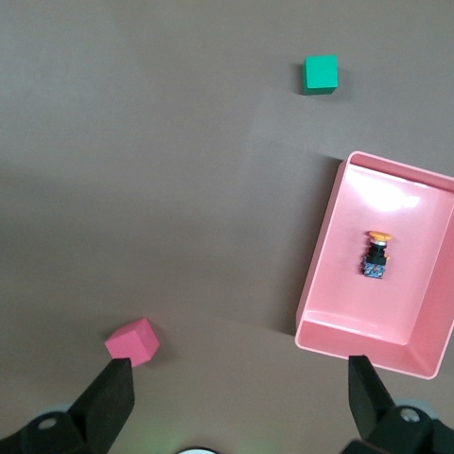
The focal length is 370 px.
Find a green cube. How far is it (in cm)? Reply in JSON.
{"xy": [321, 68], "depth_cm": 57.9}
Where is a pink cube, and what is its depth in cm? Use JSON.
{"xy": [133, 340], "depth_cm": 62.6}
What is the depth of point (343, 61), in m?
0.621
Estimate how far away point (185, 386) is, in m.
0.705
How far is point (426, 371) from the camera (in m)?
0.605
